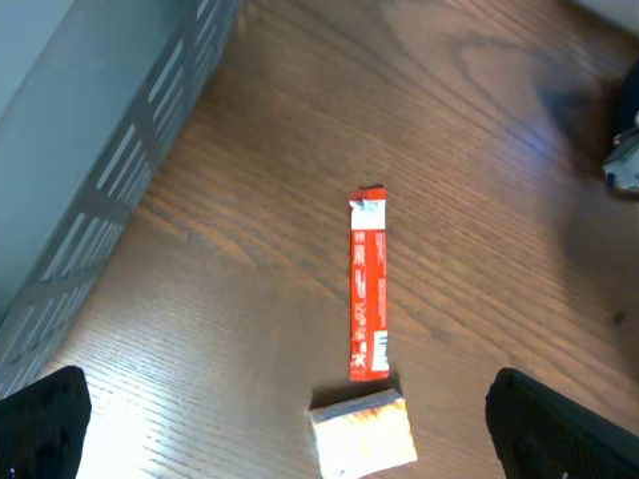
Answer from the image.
Question: Pick the farther one: pixel x=169, y=221 or pixel x=565, y=113.
Answer: pixel x=565, y=113

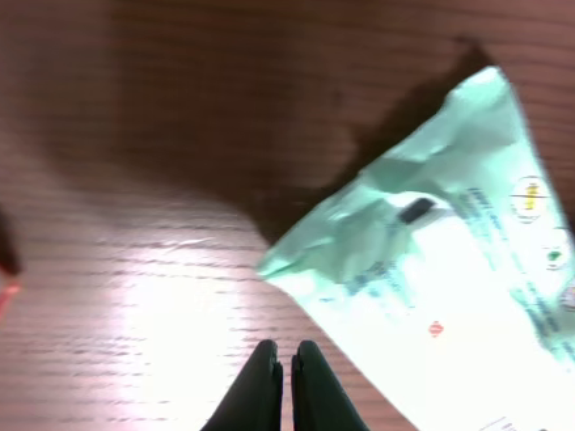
Question: Pick the farther one: pixel x=203, y=381 or pixel x=12, y=258.
Answer: pixel x=203, y=381

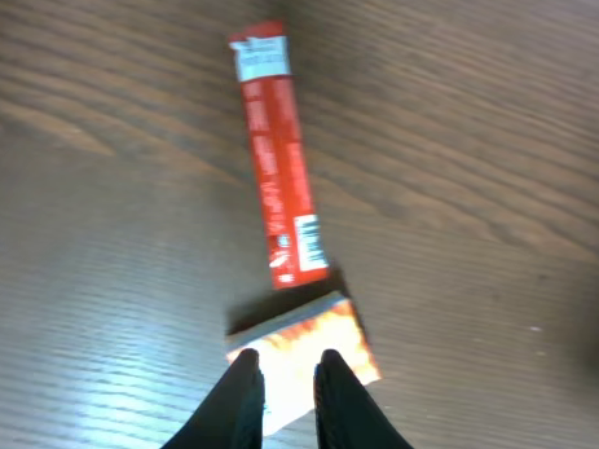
Question: Pick the farther one: pixel x=92, y=70 or pixel x=540, y=365.
Answer: pixel x=540, y=365

